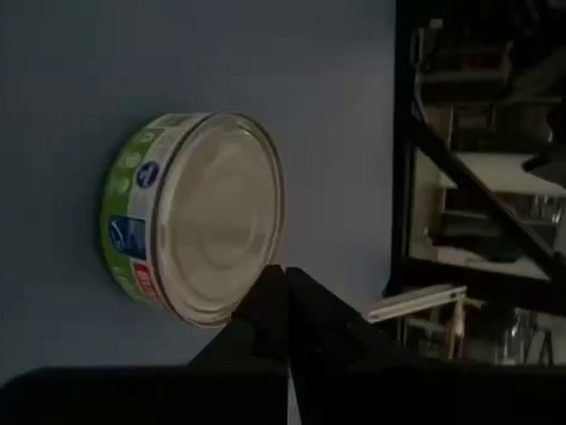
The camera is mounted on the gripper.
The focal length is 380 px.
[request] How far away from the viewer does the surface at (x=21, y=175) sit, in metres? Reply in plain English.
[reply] The surface at (x=21, y=175) has a depth from the camera of 0.107 m.
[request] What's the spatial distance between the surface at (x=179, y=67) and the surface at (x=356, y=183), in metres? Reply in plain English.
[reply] The 3D distance between the surface at (x=179, y=67) and the surface at (x=356, y=183) comes to 0.263 m.
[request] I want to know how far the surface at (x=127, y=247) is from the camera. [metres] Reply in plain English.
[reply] The surface at (x=127, y=247) sits 0.125 m from the camera.
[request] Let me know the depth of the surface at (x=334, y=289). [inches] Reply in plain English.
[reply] The surface at (x=334, y=289) appears at a camera distance of 14.7 in.
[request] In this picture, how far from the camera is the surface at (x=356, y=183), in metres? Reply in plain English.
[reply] The surface at (x=356, y=183) sits 0.391 m from the camera.
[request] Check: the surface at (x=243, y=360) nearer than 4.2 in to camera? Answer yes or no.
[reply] yes
